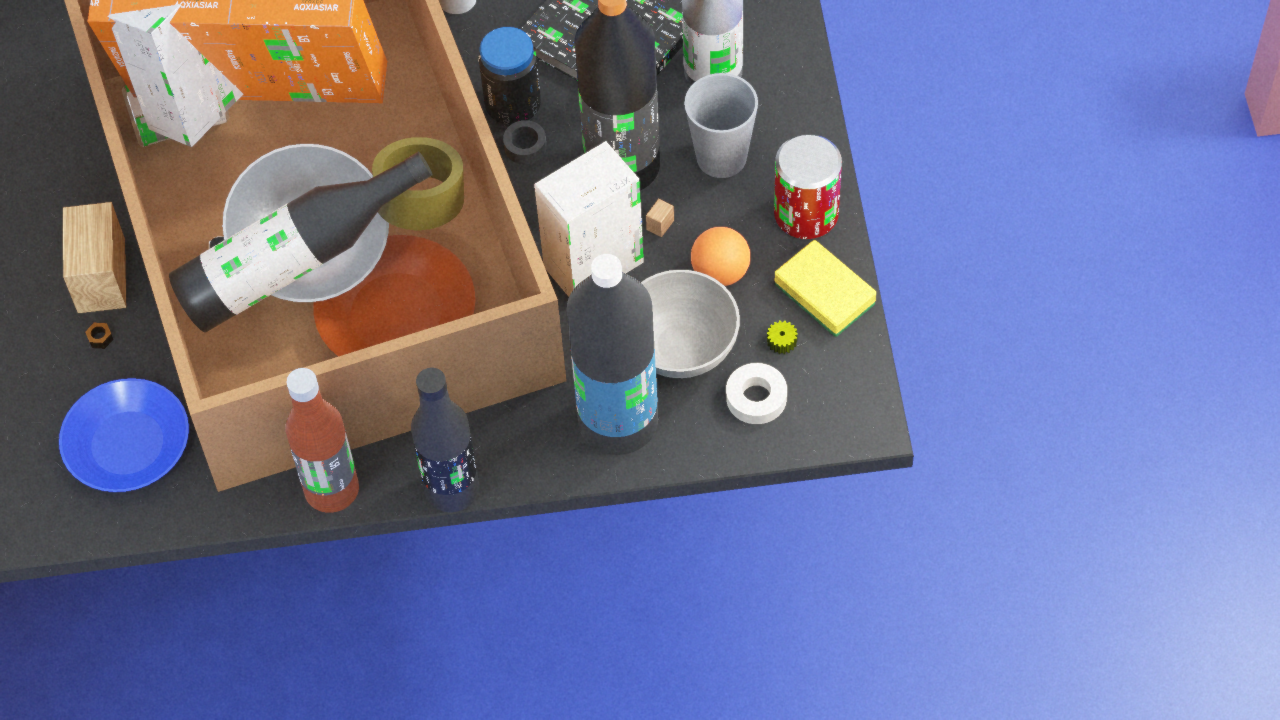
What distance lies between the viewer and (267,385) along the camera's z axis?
2.746 meters

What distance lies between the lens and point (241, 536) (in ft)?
9.346

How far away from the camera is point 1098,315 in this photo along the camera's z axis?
3866mm

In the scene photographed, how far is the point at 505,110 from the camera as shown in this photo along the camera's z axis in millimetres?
3086

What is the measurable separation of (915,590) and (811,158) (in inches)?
35.75

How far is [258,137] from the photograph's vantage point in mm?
3115

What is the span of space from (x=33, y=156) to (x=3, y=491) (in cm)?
44.6

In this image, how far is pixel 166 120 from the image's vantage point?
9.747 feet

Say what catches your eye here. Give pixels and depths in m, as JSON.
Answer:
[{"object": "gear", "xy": [782, 337], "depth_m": 2.935}, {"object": "bottle", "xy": [286, 244], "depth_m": 2.832}]

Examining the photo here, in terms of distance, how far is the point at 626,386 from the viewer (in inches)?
108.77

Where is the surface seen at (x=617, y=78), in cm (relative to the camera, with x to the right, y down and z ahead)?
(-2.4, -30.5, 286.9)

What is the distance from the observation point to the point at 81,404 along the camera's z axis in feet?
9.564

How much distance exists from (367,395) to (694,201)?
1.568 feet

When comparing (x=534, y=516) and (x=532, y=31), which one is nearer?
(x=532, y=31)

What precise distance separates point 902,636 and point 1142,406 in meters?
0.506

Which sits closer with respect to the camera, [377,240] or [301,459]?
[301,459]

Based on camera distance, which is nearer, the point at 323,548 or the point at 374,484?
the point at 374,484

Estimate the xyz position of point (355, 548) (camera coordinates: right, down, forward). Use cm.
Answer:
(-39.9, 26.4, 370.8)
